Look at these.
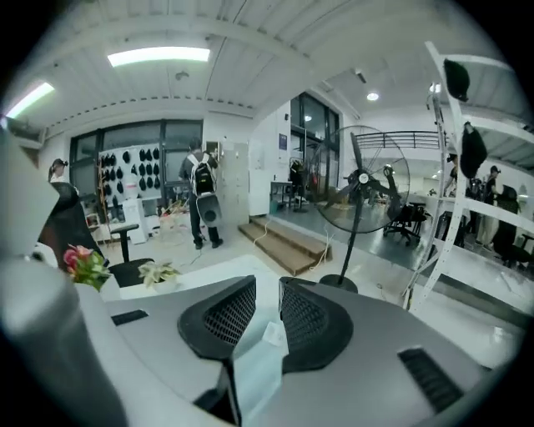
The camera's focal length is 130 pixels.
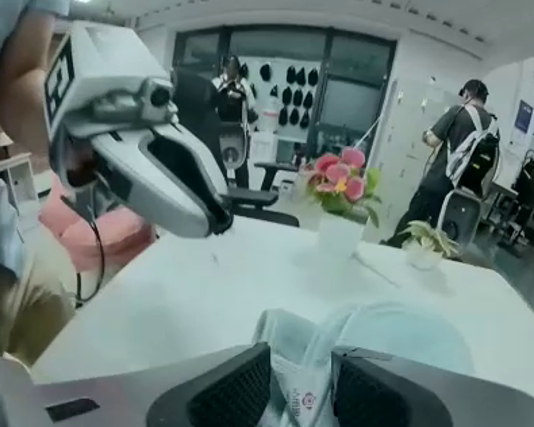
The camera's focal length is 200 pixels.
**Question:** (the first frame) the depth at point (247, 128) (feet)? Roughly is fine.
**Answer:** 9

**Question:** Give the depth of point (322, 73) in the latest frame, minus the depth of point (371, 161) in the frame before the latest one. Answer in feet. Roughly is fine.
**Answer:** 7

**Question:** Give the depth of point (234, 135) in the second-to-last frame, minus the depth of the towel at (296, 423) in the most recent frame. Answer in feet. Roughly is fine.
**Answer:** 8

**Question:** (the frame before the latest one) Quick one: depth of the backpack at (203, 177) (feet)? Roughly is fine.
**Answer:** 5

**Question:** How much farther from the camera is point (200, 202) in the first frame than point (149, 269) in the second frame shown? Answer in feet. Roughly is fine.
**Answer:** 4

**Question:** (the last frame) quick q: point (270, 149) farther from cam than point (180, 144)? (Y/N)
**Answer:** Y

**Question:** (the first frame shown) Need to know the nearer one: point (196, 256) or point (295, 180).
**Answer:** point (196, 256)

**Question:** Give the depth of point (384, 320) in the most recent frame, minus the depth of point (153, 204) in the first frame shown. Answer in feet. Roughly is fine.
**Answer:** -7

